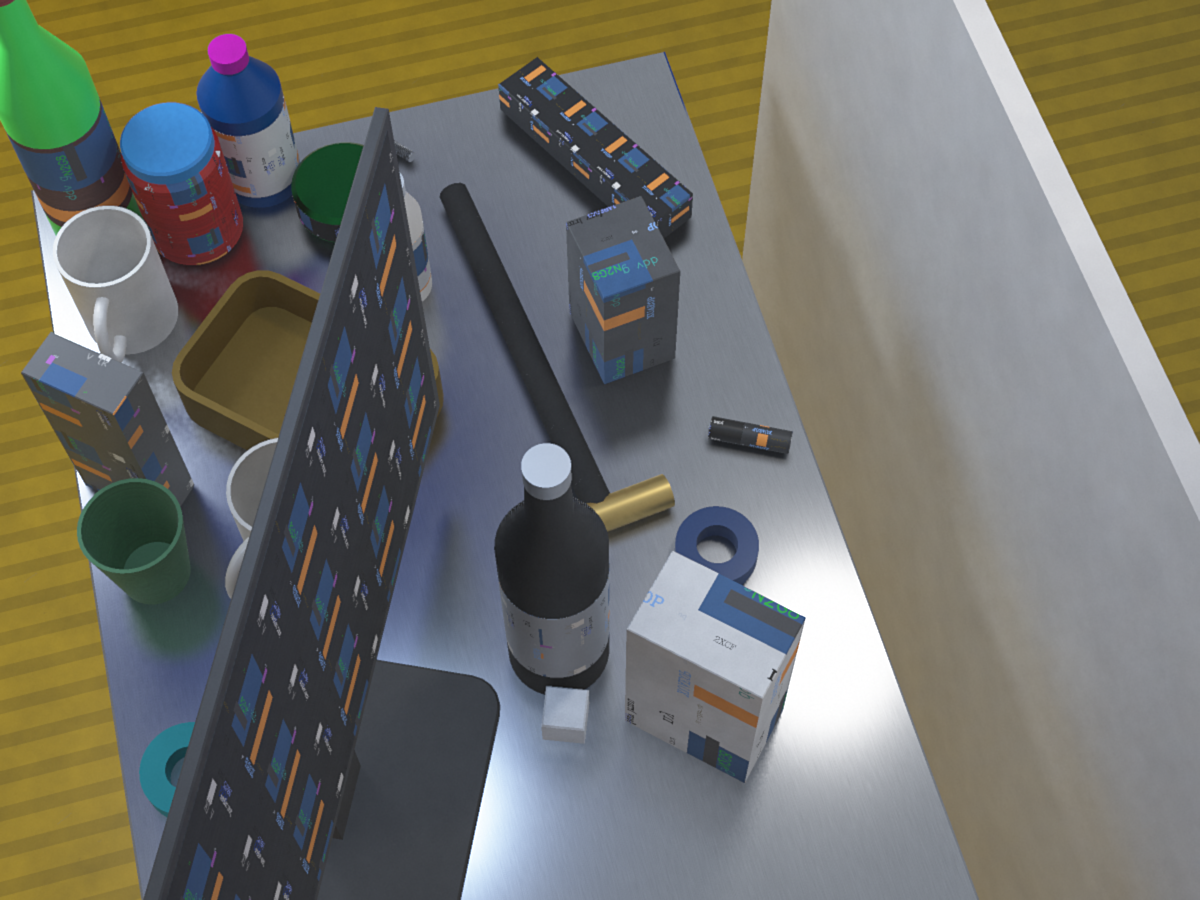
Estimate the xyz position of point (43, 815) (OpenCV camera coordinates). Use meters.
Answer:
(-0.658, 0.432, 2.149)

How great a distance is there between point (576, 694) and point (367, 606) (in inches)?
7.62

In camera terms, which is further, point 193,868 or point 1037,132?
point 1037,132

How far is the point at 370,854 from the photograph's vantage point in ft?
4.204

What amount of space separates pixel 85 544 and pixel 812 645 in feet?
1.773

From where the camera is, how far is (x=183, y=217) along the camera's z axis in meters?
1.458

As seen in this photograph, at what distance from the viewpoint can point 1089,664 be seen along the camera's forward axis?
4.074 ft

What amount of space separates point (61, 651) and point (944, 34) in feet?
4.787

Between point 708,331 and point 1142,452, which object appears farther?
point 708,331

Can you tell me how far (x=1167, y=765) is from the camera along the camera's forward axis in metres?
1.149

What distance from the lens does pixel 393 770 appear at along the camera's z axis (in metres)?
1.310

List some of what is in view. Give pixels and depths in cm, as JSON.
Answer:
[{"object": "battery", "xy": [750, 434], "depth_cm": 142.7}]

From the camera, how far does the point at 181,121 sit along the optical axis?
143.5 centimetres

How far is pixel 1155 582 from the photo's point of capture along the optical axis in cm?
109.8

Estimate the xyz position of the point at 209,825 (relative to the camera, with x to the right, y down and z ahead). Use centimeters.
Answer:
(-19.2, 18.5, 89.4)

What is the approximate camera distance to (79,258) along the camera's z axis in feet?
4.784

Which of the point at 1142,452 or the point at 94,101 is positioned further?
the point at 94,101

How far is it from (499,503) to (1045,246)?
1.590 feet
